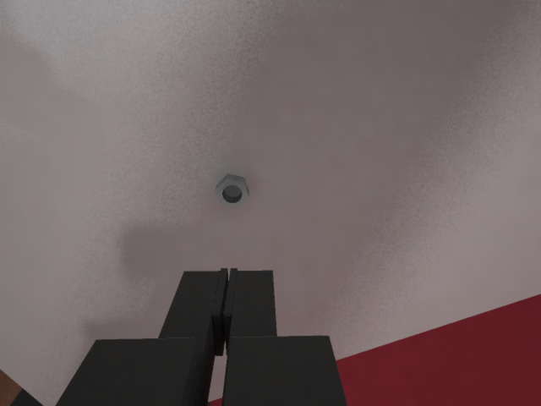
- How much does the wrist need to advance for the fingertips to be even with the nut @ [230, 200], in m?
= 0.07
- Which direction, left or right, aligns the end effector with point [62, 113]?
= left
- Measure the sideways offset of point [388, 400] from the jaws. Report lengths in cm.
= 17 right
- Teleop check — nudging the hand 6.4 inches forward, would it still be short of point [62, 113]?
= No
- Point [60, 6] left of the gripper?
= Yes
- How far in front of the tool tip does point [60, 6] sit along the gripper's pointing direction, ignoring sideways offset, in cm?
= 7
